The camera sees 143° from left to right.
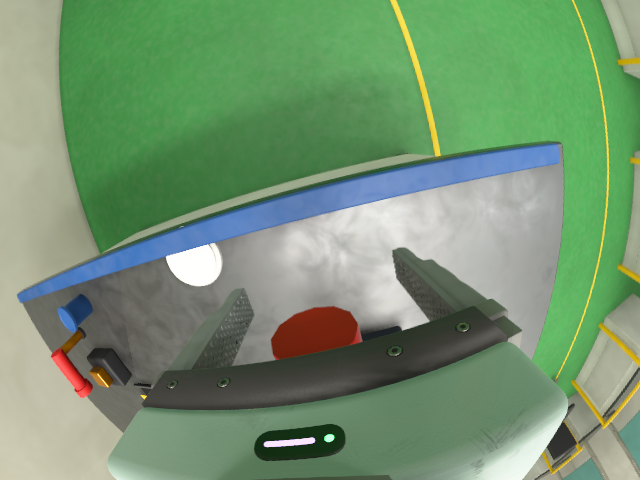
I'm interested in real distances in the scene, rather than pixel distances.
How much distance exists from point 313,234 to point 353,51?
1051 mm

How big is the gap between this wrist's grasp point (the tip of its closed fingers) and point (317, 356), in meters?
0.11

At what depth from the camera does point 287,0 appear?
2.754 ft

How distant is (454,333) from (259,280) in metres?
0.34

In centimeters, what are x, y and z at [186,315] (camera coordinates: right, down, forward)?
(-24.0, 13.6, 40.3)

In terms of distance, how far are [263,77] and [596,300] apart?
341.2 centimetres

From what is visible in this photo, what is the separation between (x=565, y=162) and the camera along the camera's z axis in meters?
1.06

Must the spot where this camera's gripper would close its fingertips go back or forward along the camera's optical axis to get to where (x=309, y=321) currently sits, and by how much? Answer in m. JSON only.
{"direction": "back", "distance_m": 0.033}

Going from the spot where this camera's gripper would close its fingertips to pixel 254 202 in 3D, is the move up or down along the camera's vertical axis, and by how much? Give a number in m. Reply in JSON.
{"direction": "up", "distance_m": 0.084}

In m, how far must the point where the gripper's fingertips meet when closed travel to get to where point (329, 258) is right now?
0.18

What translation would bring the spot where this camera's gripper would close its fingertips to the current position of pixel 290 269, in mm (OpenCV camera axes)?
(-43, 10, 185)

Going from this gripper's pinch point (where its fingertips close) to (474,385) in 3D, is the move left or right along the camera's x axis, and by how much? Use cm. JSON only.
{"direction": "right", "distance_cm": 3.2}

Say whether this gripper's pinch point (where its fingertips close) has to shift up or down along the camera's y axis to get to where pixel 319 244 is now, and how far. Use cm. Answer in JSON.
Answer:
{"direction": "up", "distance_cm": 2.6}

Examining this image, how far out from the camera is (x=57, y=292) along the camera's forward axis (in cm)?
40.8

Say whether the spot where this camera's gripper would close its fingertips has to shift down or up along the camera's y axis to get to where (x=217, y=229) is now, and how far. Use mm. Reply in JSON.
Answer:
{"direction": "up", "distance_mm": 47}

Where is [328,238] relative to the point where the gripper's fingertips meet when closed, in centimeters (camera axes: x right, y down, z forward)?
(1.1, -3.4, 16.8)

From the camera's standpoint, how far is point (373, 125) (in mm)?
1065

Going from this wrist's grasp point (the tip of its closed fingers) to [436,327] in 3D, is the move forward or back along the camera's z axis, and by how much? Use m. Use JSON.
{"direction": "back", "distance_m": 0.117}

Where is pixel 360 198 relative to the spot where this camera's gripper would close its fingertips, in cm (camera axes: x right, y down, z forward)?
(5.0, -8.4, 13.0)

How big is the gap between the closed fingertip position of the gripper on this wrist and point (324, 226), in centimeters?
17.0
